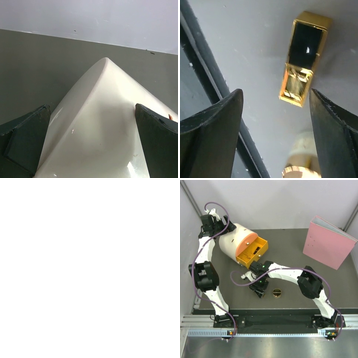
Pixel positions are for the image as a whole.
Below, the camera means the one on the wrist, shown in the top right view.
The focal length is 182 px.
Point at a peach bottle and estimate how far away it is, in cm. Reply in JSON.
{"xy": [301, 159], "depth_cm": 17.3}
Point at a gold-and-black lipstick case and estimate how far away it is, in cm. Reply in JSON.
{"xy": [304, 59], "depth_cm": 13.5}
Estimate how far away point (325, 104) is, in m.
0.108
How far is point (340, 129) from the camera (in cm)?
7.7
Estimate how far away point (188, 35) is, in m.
0.202
